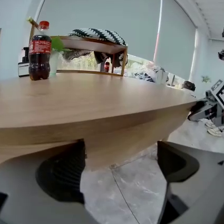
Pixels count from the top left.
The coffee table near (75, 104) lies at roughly 69 millimetres from the camera.
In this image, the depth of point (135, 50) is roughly 925 millimetres.
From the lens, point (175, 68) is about 1293 millimetres away.
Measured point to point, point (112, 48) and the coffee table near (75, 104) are 655 millimetres apart.
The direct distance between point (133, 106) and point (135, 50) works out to 1249 millimetres.
